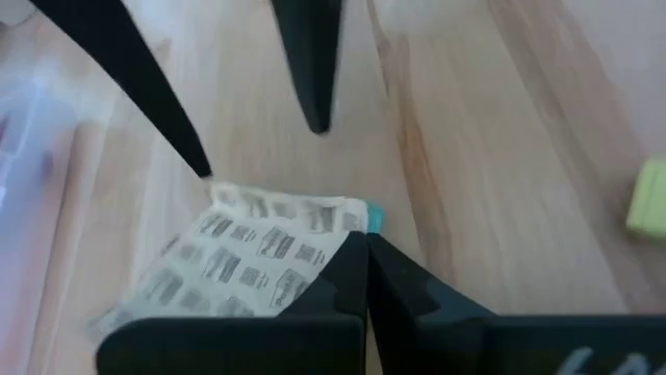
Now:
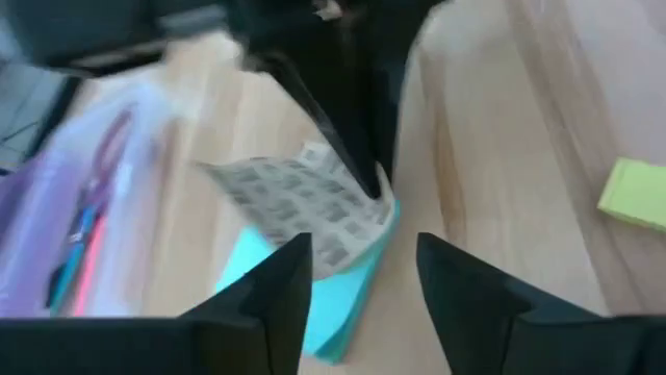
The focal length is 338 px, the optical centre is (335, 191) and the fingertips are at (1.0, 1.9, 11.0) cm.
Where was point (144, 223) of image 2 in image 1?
[34, 261]
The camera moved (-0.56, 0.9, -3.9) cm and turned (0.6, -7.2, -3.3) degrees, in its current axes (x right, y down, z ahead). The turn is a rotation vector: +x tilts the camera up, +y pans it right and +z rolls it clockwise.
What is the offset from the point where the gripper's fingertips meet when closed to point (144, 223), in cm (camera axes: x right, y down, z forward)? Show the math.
Match in image 1: (34, 261)
Lens distortion: small
With the camera's turn undone = (34, 261) rotated by (-0.6, 7.2, 3.3) degrees = (99, 243)
Parallax in x = 99 - 144 = -45 px
Pixels from centre = 99 - 335 = -236 px
Depth = (focal length * move right - pixels from centre * move ahead) / parallax = (338 * (-0.56) - (-236) * (-3.9)) / (-45) = (-189.28 - 920.4) / (-45) = -1109.68 / (-45) = 24.7 cm
Right of the camera ≈ -14.1 cm
Down from the camera ≈ 2.4 cm
Offset = (right, down, depth) - fingertips = (-14.1, 2.4, 24.7) - (1.0, 1.9, 11.0) = (-15.1, 0.5, 13.7) cm
Would closing now pinch that exact spot? no
